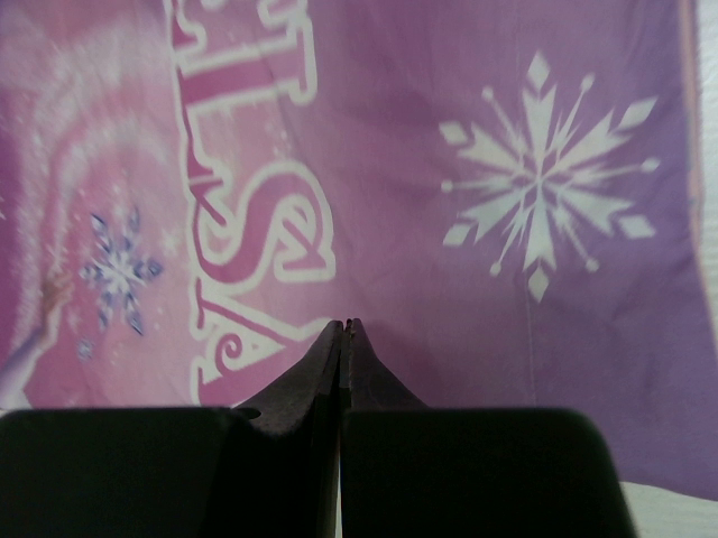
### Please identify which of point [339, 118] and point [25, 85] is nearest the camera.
Point [339, 118].

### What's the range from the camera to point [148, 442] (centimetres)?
Roughly 3.2 centimeters.

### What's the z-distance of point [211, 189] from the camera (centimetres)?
Roughly 20.1 centimeters.

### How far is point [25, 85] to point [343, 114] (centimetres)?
Roughly 20.2 centimeters.

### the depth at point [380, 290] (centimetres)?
Roughly 17.0 centimeters.

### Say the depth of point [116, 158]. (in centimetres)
Roughly 22.5 centimeters.

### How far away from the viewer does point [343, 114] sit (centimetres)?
Roughly 17.2 centimeters.

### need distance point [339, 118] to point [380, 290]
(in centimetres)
Roughly 6.9 centimeters.

